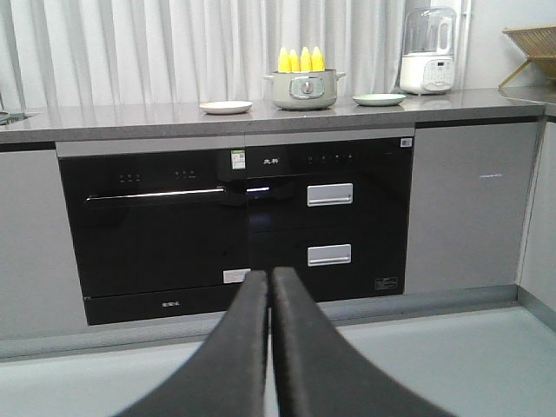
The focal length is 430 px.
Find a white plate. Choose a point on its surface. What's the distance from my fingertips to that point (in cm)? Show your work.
Where the fingertips would meet: pixel (268, 298), depth ≈ 12.0 cm
White plate: pixel (227, 108), depth ≈ 149.8 cm
Ahead = object depth - fingertip depth = 149.8 - 12.0 = 137.8 cm
Right of the fingertips ≈ -14.1 cm
Down from the fingertips ≈ -32.0 cm
Total distance = √(ahead² + right² + down²) = √(137.8² + (-14.1)² + (-32.0)²) = 142.2 cm
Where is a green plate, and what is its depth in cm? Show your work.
Location: (380, 99)
Opposite edges: (354, 99), (403, 99)
Span in the image = 403 - 354 = 49 px
True span ≈ 17.8 cm
Distance = focal length · true span / span in the image = 430 · 17.8 / 49 = 156.2 cm
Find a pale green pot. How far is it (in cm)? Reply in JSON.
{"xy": [301, 91], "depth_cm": 149.7}
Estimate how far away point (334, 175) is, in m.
1.50
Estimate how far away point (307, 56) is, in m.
1.66
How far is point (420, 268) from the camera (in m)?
1.67
